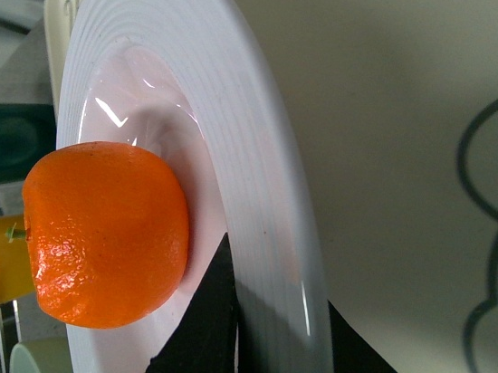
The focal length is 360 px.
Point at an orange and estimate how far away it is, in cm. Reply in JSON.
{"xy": [103, 233], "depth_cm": 12.1}
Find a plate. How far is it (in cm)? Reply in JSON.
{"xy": [217, 119], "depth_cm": 7.6}
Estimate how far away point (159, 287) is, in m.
0.136
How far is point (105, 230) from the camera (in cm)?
12.2
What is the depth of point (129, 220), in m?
0.125
